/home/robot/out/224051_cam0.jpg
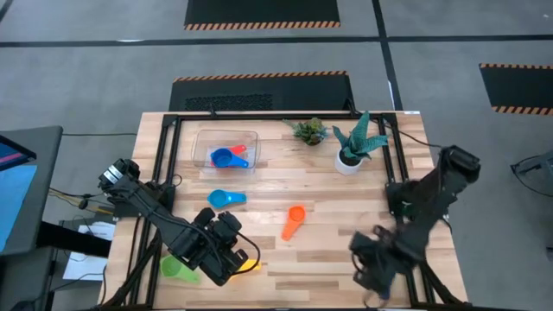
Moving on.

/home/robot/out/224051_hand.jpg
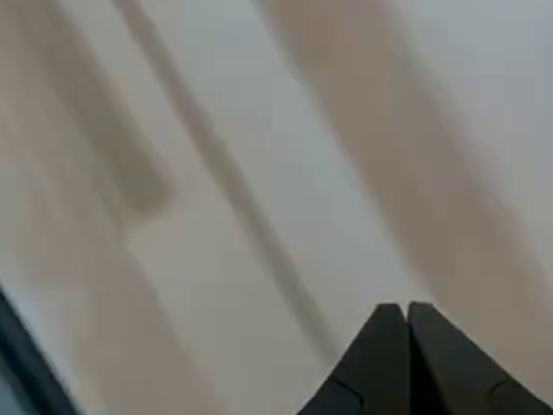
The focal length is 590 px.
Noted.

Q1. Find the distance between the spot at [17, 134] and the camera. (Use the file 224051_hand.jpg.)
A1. The spot at [17, 134] is at a depth of 9.0 inches.

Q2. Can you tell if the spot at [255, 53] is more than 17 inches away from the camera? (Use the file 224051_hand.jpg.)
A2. Nope.

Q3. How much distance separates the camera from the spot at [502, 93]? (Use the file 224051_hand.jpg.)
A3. The z-distance from the camera to the spot at [502, 93] is 7.2 inches.

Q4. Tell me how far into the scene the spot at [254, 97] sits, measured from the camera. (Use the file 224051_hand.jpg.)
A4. The distance between the lens and the spot at [254, 97] is 8.0 inches.

